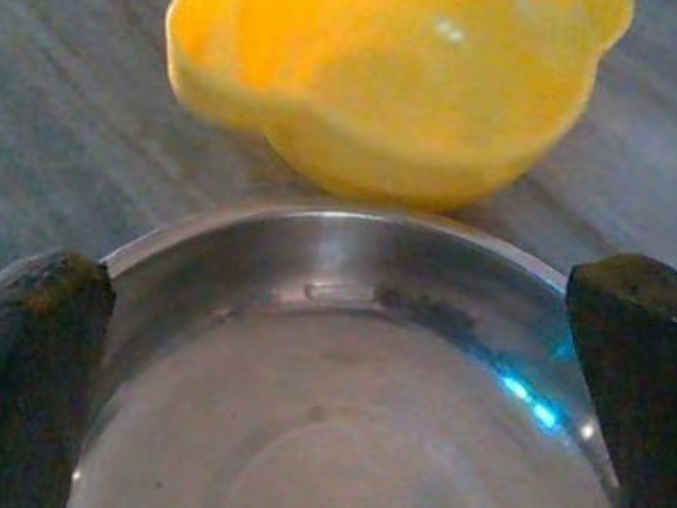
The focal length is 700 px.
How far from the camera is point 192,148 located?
0.685 ft

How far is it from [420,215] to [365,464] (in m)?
0.063

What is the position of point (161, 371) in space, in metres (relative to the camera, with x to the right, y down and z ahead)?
(-0.040, 0.026, 0.155)

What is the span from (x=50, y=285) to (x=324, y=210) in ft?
0.311

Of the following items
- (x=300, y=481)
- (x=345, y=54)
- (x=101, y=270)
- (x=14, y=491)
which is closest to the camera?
(x=14, y=491)

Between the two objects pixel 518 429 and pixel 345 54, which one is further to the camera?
pixel 345 54

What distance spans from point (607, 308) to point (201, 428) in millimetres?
95

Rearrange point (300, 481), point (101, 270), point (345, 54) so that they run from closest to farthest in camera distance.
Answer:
point (101, 270)
point (300, 481)
point (345, 54)

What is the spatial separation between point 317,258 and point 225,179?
4.7 centimetres

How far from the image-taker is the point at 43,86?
214 mm

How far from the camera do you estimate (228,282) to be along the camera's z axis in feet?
0.544

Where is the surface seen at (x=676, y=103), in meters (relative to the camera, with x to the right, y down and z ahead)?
(0.140, -0.063, 0.289)

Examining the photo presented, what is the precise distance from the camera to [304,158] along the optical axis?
18.7 cm

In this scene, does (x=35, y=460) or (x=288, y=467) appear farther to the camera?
(x=288, y=467)

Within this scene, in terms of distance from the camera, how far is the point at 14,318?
7.2cm

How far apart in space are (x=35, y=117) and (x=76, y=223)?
0.150 ft

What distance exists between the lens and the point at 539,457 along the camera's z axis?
0.527 ft

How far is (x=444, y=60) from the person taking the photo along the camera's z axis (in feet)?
0.835

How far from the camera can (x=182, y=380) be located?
0.156 m

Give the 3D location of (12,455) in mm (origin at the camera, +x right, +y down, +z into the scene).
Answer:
(-31, 19, 66)

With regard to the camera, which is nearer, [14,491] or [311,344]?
[14,491]

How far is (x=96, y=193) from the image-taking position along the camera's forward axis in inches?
7.52
